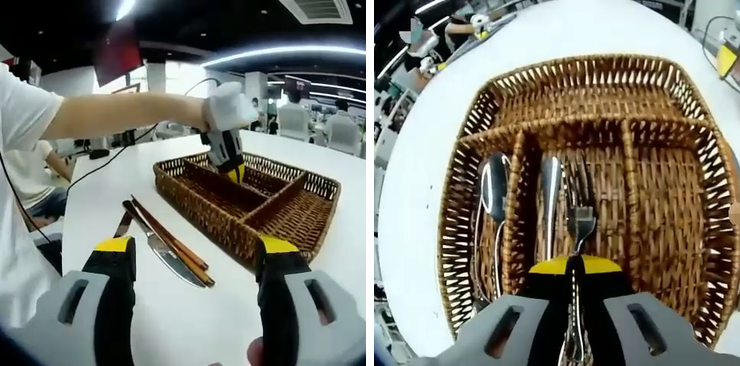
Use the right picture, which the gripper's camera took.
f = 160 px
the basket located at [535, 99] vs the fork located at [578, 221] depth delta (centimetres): 6.1
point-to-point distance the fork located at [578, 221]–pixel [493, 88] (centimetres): 20.1
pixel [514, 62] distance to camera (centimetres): 25.5
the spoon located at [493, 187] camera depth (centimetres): 14.6
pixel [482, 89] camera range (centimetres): 17.4
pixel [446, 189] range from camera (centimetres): 13.6
